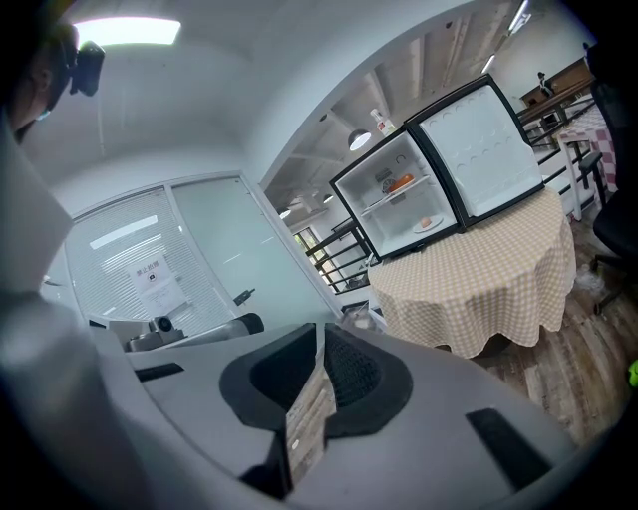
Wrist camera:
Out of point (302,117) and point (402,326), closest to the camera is point (402,326).
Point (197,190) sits 1306 mm from the camera.
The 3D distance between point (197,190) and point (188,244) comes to 664 mm.
